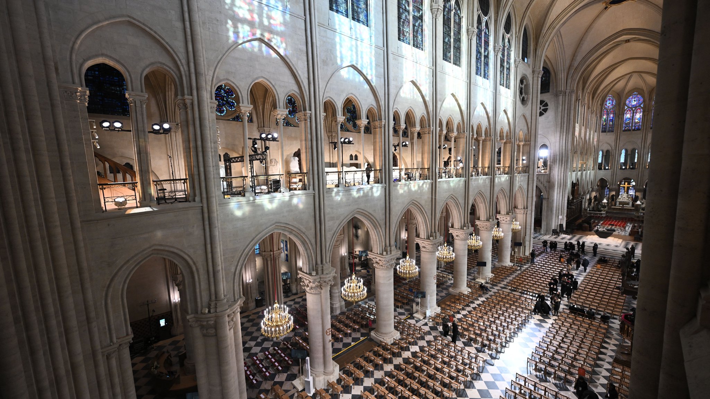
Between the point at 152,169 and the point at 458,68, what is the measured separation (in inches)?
653

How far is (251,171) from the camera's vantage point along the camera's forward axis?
996cm

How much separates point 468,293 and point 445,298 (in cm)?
152

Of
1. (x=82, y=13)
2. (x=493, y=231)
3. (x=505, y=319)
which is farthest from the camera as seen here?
(x=493, y=231)

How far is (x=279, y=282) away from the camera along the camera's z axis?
55.5ft

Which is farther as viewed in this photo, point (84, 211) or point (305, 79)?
point (305, 79)

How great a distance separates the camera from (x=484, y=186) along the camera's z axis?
19.2 metres

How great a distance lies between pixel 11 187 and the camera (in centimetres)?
500

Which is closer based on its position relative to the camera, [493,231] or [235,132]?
[235,132]

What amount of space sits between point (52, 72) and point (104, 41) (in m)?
1.38

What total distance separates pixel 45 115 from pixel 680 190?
10.3 m

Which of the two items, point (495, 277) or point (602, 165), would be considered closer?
point (495, 277)

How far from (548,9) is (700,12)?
24.0 meters

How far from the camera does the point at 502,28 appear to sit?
19.1 m

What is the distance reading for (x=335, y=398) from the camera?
33.6ft

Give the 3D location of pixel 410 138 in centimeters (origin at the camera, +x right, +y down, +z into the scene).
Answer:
(282, -311, 1488)

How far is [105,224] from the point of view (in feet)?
21.6

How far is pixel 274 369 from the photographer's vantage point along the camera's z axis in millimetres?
11977

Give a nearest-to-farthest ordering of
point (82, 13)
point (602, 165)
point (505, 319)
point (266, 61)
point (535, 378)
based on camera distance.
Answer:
point (82, 13) → point (266, 61) → point (535, 378) → point (505, 319) → point (602, 165)

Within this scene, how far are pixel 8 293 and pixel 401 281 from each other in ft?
62.3

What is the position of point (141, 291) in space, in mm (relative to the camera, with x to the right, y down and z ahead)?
(-10686, 4611, 14688)

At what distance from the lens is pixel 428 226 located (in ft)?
49.7

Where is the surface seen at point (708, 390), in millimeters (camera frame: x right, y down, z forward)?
(2890, 1563, 2404)
